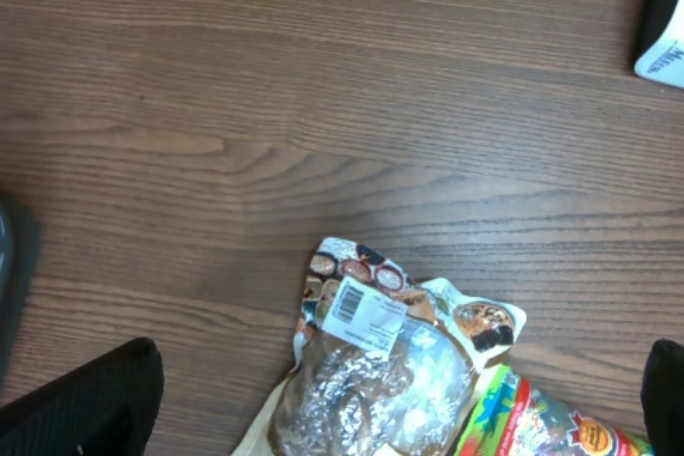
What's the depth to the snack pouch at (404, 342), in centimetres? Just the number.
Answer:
30.3
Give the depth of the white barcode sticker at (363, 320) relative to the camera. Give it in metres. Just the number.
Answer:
0.305
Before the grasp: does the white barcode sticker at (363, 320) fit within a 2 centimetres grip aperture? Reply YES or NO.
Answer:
NO
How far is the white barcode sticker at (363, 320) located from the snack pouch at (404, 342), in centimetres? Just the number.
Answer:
3.1
